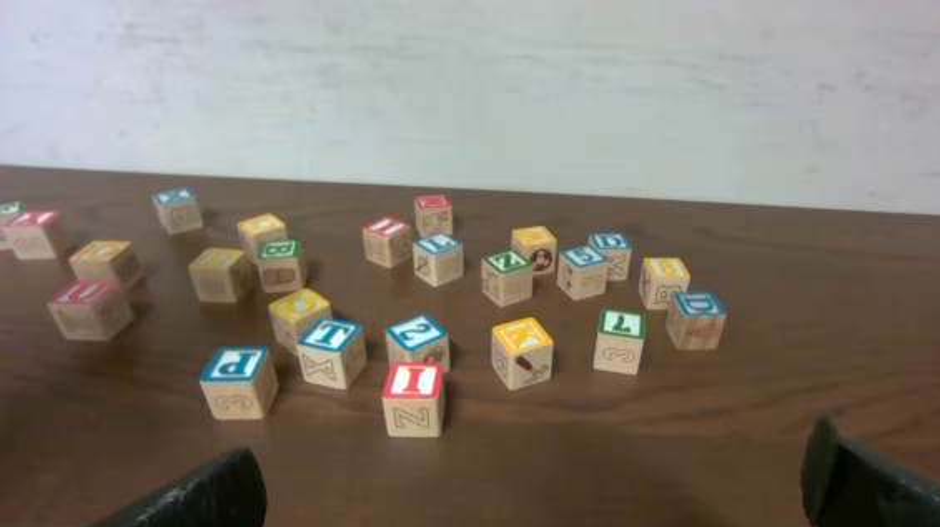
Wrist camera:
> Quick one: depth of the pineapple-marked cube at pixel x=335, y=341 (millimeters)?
It's roughly 325 millimeters from the lens.
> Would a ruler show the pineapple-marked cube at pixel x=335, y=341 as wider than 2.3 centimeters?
Yep.
